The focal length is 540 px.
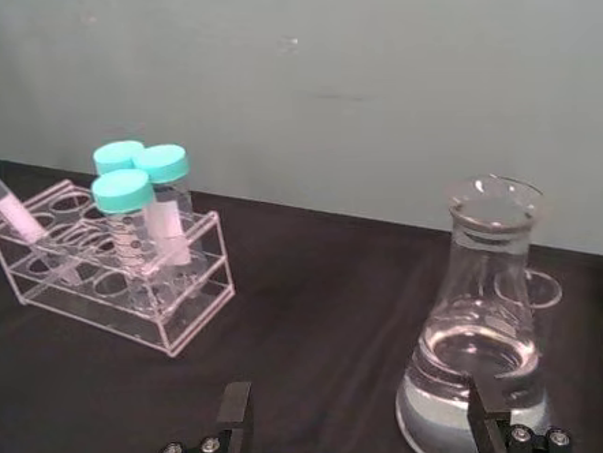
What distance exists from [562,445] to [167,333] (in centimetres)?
30.5

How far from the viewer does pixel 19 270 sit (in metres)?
0.470

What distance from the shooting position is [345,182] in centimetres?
94.1

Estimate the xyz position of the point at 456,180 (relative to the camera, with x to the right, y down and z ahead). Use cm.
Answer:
(24.9, -7.4, 84.6)

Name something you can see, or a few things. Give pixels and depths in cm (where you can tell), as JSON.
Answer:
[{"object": "rack", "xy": [111, 257]}, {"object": "flask", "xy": [478, 352], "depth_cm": 24.7}]

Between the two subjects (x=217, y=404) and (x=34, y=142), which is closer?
(x=217, y=404)

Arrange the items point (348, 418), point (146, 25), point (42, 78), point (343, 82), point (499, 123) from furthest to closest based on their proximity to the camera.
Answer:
point (42, 78)
point (146, 25)
point (343, 82)
point (499, 123)
point (348, 418)

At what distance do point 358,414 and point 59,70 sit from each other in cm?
100.1

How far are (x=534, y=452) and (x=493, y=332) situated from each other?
11.9 centimetres

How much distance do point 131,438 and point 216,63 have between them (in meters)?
0.714

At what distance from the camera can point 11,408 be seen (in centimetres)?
35.4

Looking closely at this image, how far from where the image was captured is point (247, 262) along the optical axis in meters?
0.463

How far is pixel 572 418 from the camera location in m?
0.305

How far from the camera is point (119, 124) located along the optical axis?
109.3 centimetres

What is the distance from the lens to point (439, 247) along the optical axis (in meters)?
0.455

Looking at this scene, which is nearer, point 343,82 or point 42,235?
point 42,235

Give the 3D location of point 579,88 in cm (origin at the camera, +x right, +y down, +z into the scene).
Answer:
(36.8, -18.4, 68.0)

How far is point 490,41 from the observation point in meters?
0.698
